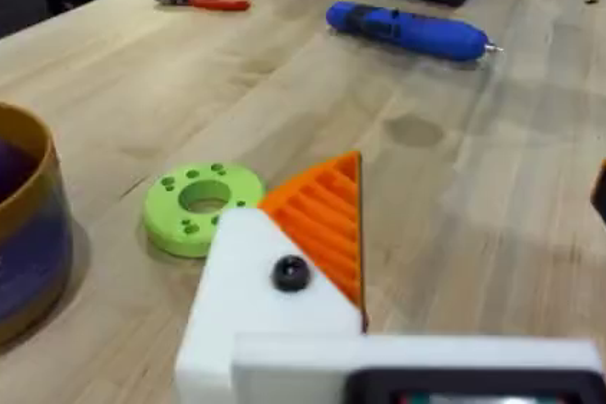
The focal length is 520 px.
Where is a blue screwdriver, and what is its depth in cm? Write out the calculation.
Position in the image: (451, 39)
Edge pixels: (329, 9), (497, 51)
Apparent size = √((497 - 329)² + (51 - 9)²) = 173 px
Physical size ≈ 22.2 cm
Depth = focal length · physical size / apparent size = 520 · 22.2 / 173 = 66.7 cm
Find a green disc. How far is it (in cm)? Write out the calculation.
Position in the image: (203, 189)
Edge pixels: (155, 244), (235, 164)
Apparent size = √((235 - 155)² + (244 - 164)²) = 113 px
Physical size ≈ 8.7 cm
Depth = focal length · physical size / apparent size = 520 · 8.7 / 113 = 40.0 cm
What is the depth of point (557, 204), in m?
0.434
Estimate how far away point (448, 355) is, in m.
0.101
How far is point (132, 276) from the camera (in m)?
0.348
